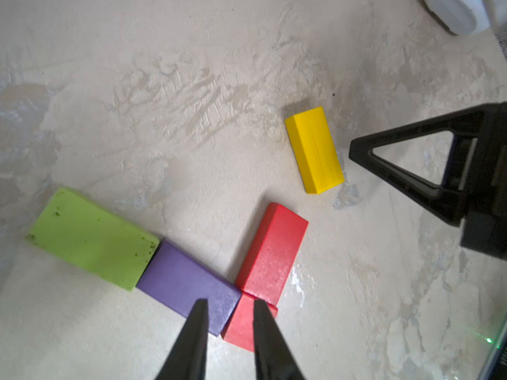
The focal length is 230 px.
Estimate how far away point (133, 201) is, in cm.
14.9
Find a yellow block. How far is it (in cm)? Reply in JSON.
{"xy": [313, 148], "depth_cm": 18.6}
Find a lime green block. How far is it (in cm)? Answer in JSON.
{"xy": [93, 239], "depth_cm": 12.7}
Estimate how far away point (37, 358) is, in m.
0.127
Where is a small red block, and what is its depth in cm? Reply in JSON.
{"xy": [242, 323], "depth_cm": 15.4}
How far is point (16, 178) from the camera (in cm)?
12.9
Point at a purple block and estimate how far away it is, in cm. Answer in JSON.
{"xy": [189, 289], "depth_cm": 14.2}
